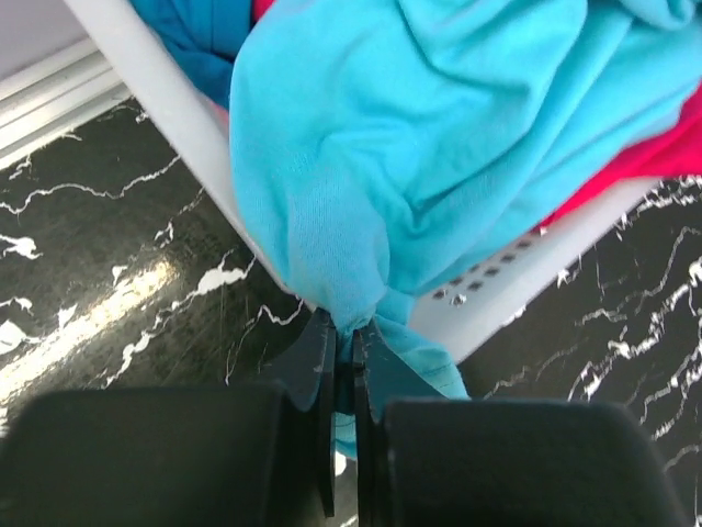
The Euclidean distance from the spot at pixel <263, 121> to the cyan shirt at <439, 154> measures 6.4 centimeters.
As the crow flies, the spot at pixel <486, 176> to the basket at <155, 89> is 12.1 centimeters.
Relative to the camera, the basket at <155, 89> sits at a depth of 14.6 centimeters.
The distance of the spot at pixel <257, 328> from the spot at pixel <180, 193> is about 8.9 centimeters.
The distance separating the spot at pixel <278, 68> and the spot at pixel <667, 187> is roughly 34.6 centimeters.
Out of the cyan shirt at <439, 154> and the spot at pixel <180, 193>, the one further from the camera is the spot at pixel <180, 193>.
Out of the spot at pixel <486, 176> and the spot at pixel <257, 328>, closest to the camera is the spot at pixel <486, 176>.
As far as I can tell, the spot at pixel <667, 187> is 34.1 centimeters from the camera.
